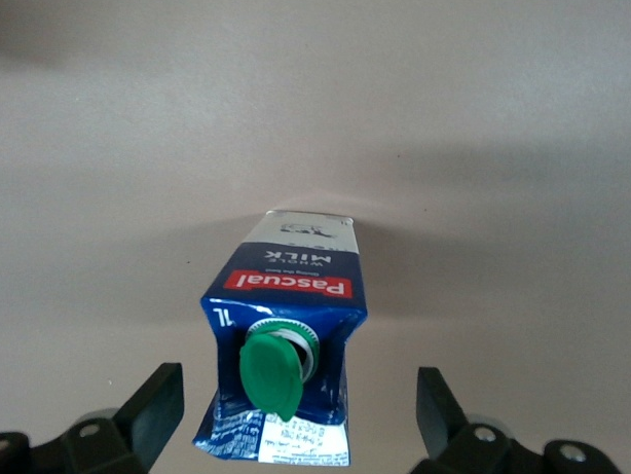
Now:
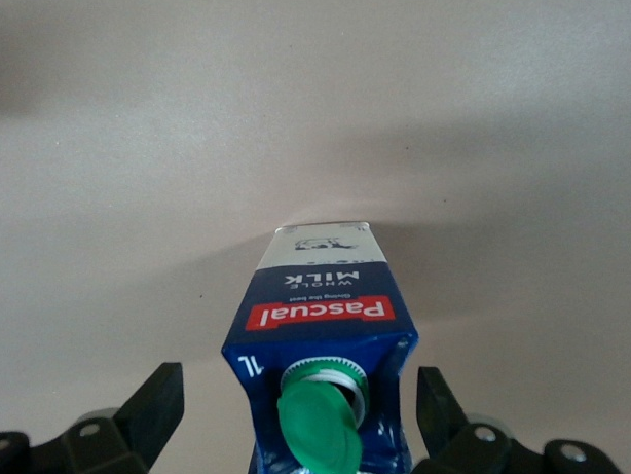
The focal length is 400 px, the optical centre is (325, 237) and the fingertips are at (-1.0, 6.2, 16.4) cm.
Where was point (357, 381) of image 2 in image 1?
[310, 343]
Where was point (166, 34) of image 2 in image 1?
[194, 15]
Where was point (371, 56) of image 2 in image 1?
[378, 66]
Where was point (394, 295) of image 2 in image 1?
[356, 280]
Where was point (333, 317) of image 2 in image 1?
[300, 289]
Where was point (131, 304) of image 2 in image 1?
[122, 260]
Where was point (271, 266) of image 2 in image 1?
[256, 241]
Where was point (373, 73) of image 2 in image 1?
[378, 82]
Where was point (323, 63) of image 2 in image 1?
[333, 65]
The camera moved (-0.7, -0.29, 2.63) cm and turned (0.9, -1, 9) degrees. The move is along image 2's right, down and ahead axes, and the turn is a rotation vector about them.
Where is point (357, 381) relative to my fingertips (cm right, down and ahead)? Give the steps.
In image 1: (310, 343)
Lens distortion: small
Without the rotation = (310, 343) rotated by (-0.9, 1, -9) degrees = (334, 350)
Disparity in y = 350 − 381 = -31 px
Pixels from centre = 350 − 237 = 113 px
Depth = (focal length × move down − pixels from centre × move ahead) ÷ disparity = (400 × (-0.29) − 113 × 2.63) ÷ (-31) = (-116 − 297.19) ÷ (-31) = -413.19 ÷ (-31) = 13.3 cm
Right of the camera = (x − centre x) × depth ÷ focal length = (357 − 325) × 13.3 ÷ 400 = 1.1 cm
Down from the camera = (y − centre y) × depth ÷ focal length = (381 − 237) × 13.3 ÷ 400 = 4.8 cm
Offset = (right, down, depth) − fingertips = (1.1, 4.8, 13.3) − (-1.0, 6.2, 16.4) = (2.1, -1.4, -3.1) cm
Would closing now pinch that exact spot? maybe
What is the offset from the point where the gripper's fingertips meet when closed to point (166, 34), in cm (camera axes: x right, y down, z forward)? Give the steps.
In image 1: (194, 15)
Lens distortion: small
Without the rotation = (194, 15) rotated by (-0.9, 1, -9) degrees = (171, 47)
Disparity in y = 47 − 34 = 13 px
Pixels from centre = 47 − 237 = -190 px
Depth = (focal length × move down − pixels from centre × move ahead) ÷ disparity = (400 × (-0.29) − (-190) × 2.63) ÷ 13 = (-116 − (-499.7)) ÷ 13 = 383.7 ÷ 13 = 29.5 cm
Right of the camera ≈ -11.9 cm
Down from the camera ≈ -15.2 cm
Offset = (right, down, depth) − fingertips = (-11.9, -15.2, 29.5) − (-1.0, 6.2, 16.4) = (-10.9, -21.4, 13.1) cm
Would closing now pinch that exact spot? no
